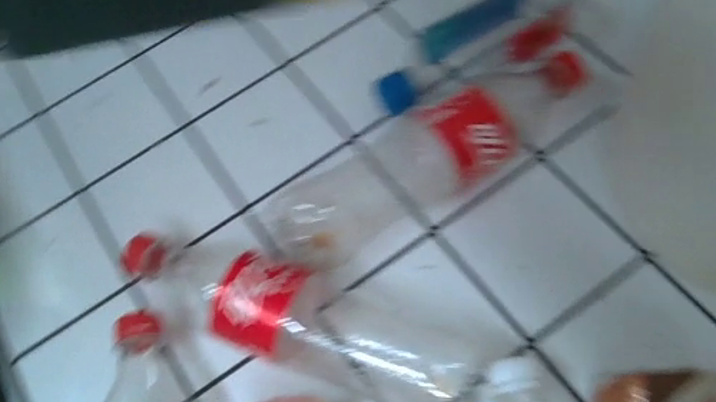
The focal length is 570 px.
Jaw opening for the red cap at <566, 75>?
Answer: 2.9 cm or so.
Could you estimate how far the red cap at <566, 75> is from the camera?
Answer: The red cap at <566, 75> sits about 39.5 cm away.
